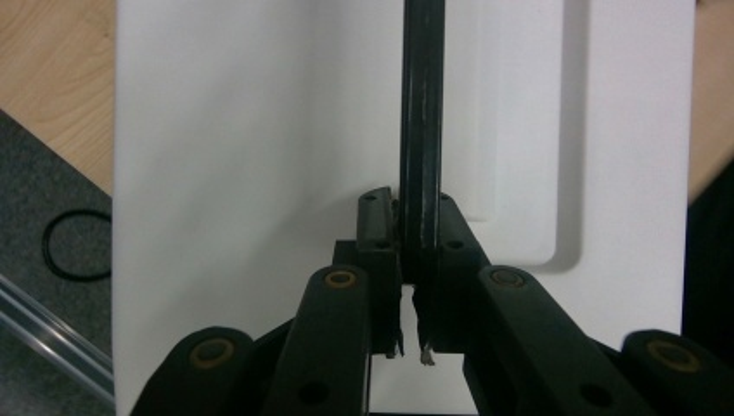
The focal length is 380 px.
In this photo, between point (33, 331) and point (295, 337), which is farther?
point (33, 331)

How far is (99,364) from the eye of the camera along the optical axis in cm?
89.9

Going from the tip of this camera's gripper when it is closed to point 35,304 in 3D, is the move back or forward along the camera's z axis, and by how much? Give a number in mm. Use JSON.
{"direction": "forward", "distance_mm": 758}

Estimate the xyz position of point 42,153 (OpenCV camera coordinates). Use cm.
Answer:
(-73.2, -12.2, 84.2)

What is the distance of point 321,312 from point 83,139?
24.8cm

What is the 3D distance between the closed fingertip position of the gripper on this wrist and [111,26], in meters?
0.236

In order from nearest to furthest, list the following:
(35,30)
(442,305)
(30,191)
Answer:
(442,305) → (35,30) → (30,191)

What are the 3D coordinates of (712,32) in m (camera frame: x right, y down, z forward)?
(0.219, -0.111, 0.236)

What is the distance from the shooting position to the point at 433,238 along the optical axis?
8.4 centimetres

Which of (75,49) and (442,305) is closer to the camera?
(442,305)

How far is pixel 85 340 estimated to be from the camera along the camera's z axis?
889 mm

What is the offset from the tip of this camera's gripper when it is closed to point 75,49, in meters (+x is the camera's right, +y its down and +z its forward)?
(-0.189, -0.104, 0.117)

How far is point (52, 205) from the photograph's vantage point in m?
0.855

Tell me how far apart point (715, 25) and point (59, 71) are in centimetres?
41.1

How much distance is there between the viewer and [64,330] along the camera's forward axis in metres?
0.883

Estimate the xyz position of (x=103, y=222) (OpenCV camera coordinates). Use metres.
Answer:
(-0.611, 0.036, 0.866)

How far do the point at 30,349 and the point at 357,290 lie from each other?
1.180m

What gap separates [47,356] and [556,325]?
1191 mm

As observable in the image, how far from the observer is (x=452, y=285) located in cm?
7.8

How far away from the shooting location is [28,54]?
228 millimetres

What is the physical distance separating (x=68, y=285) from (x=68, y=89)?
34.00 inches

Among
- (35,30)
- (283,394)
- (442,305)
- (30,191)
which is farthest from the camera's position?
(30,191)

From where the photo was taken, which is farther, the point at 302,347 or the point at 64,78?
the point at 64,78

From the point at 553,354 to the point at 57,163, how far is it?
108.3cm

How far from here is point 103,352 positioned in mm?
893

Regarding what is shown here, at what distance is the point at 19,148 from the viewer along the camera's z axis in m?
0.838

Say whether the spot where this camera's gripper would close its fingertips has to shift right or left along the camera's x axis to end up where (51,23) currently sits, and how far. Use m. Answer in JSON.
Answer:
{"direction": "left", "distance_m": 0.202}
